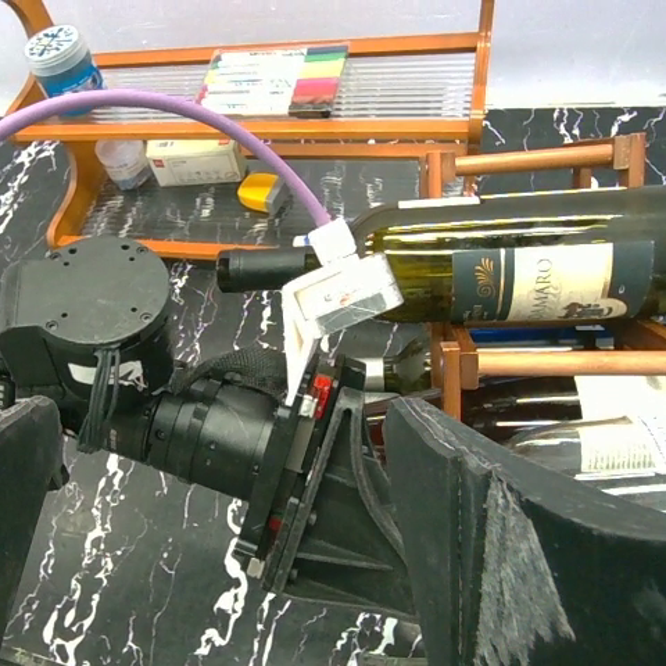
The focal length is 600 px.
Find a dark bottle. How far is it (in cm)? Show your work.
Pixel: (638, 250)
Edge pixels: (551, 193), (557, 319)
Span in pixels = √((557 − 551)² + (319 − 193)²) = 126 px
Actual span ≈ 7.0 cm
Distance from the camera = focal length × actual span / span in pixels = 600 × 7.0 / 126 = 33.3 cm
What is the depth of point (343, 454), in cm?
26.5
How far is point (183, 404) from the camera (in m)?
0.287
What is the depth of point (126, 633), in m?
0.499
